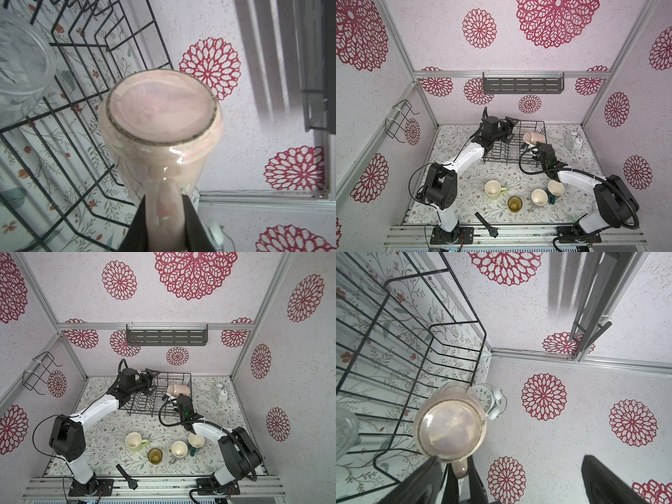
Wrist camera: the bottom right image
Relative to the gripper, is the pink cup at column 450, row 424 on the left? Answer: yes
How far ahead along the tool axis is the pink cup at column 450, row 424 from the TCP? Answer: That'd be 7.9 cm.
